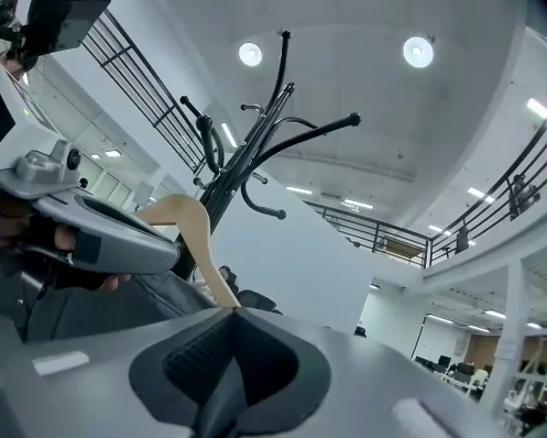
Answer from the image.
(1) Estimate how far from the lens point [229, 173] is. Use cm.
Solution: 28.5 centimeters
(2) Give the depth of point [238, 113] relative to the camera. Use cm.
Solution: 480.3 centimeters
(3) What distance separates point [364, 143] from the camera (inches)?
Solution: 181.2 inches
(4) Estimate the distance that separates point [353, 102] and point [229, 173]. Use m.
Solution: 5.032 meters
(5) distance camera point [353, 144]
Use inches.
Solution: 188.7 inches
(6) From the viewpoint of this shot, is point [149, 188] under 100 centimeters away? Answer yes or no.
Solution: no
